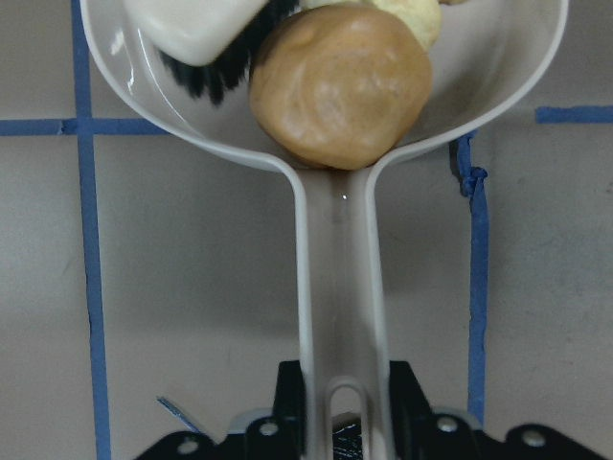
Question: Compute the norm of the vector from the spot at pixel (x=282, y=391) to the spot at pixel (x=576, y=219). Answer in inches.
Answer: 8.4 inches

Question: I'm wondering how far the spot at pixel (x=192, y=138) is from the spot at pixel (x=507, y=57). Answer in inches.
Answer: About 5.6 inches.

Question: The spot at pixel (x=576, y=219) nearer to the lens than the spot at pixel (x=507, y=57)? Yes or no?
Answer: No.

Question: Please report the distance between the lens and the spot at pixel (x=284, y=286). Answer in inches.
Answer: 10.8 inches or so.

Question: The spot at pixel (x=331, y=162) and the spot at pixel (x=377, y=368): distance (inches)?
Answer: roughly 3.1 inches

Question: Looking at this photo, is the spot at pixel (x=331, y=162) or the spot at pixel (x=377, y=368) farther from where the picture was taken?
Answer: The spot at pixel (x=331, y=162) lies farther out.

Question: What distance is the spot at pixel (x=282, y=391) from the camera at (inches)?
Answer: Roughly 5.3 inches from the viewpoint.

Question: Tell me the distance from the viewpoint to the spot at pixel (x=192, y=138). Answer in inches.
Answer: That's 6.8 inches.

